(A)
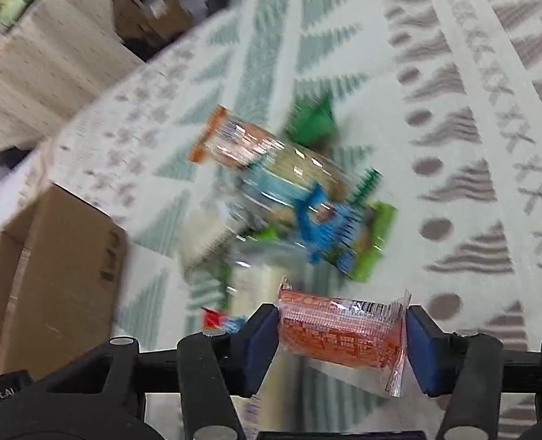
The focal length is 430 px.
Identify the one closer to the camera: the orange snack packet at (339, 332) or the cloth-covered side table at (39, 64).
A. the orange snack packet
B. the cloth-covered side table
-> A. the orange snack packet
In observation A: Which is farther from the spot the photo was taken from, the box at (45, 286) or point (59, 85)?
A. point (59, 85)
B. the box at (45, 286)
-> A. point (59, 85)
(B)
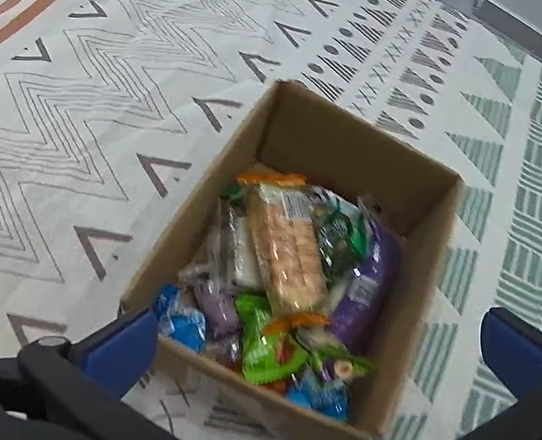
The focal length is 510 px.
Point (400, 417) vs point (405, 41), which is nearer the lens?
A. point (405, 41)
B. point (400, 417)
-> B. point (400, 417)
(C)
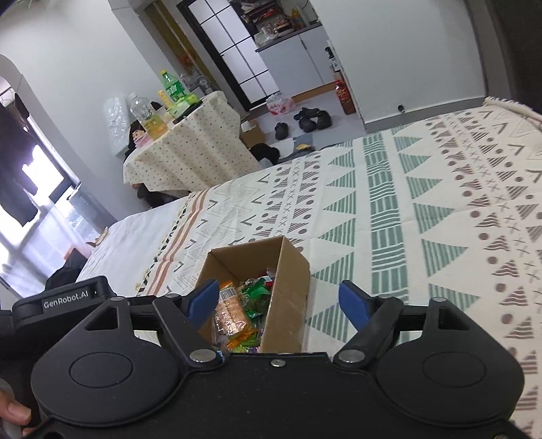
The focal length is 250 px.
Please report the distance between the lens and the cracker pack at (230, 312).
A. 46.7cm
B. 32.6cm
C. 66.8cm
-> B. 32.6cm
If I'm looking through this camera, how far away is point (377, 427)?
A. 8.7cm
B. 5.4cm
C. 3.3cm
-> C. 3.3cm
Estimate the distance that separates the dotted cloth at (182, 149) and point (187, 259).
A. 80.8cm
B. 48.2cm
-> B. 48.2cm
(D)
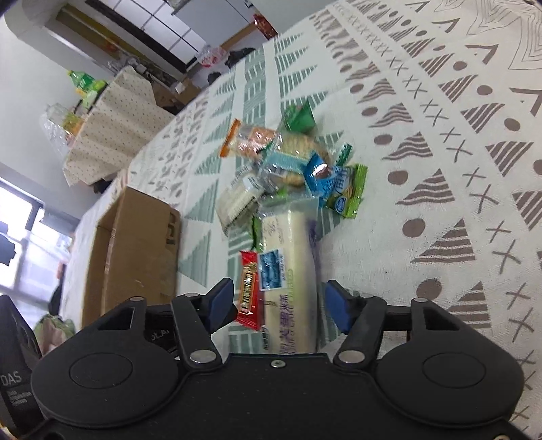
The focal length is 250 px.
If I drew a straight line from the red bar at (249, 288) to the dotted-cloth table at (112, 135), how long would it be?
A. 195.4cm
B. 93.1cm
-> B. 93.1cm
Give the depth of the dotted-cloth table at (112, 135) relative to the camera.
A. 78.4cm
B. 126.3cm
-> A. 78.4cm
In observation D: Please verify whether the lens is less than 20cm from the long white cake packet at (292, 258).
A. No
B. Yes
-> B. Yes
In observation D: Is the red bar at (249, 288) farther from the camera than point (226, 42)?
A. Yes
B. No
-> B. No
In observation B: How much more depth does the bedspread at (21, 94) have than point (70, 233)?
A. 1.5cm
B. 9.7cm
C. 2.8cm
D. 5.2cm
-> D. 5.2cm
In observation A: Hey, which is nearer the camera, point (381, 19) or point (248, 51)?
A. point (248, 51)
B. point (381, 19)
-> B. point (381, 19)
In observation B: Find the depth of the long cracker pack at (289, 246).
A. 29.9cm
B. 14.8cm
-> A. 29.9cm
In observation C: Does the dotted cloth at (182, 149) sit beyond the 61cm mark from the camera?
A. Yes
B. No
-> A. Yes
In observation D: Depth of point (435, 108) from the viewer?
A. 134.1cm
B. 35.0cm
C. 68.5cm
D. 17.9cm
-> D. 17.9cm
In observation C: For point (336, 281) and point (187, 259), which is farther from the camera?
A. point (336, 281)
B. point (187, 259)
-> B. point (187, 259)
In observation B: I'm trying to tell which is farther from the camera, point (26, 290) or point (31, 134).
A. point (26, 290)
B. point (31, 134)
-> B. point (31, 134)
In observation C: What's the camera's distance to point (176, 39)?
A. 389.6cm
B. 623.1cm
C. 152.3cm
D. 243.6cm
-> D. 243.6cm
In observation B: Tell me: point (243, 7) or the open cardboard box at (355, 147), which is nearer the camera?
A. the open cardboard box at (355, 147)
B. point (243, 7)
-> A. the open cardboard box at (355, 147)
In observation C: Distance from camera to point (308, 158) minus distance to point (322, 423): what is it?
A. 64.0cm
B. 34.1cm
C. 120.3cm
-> A. 64.0cm
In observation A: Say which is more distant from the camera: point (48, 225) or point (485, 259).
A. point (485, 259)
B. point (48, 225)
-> B. point (48, 225)
